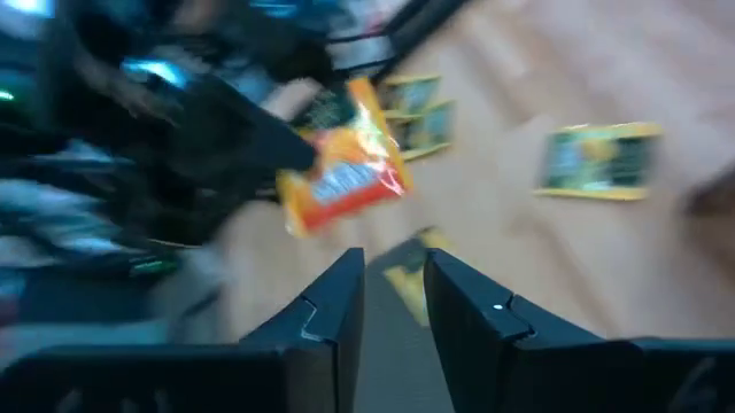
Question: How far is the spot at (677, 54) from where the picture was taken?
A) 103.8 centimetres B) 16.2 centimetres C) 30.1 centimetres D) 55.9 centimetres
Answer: C)

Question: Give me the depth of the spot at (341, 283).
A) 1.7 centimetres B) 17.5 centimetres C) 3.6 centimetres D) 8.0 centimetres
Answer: D)

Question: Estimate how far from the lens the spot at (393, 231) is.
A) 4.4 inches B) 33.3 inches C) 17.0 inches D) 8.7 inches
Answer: C)

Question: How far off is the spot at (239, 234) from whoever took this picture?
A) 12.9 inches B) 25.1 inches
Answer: B)

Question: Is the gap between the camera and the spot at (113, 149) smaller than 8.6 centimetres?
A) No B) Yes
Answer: A)

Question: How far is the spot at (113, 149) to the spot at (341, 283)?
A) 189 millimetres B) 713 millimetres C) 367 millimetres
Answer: A)

